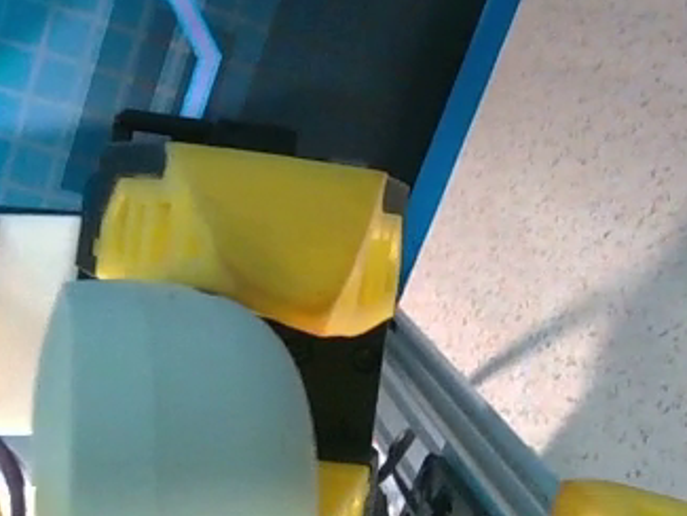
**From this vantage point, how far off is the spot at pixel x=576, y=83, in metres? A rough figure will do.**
0.56 metres

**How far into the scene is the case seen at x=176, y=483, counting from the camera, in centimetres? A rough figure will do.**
8 centimetres

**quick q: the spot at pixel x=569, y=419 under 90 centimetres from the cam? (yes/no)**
Yes

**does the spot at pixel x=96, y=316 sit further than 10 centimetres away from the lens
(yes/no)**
No

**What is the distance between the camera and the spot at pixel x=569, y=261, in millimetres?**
526 millimetres

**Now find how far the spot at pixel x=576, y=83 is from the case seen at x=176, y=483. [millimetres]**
535 millimetres

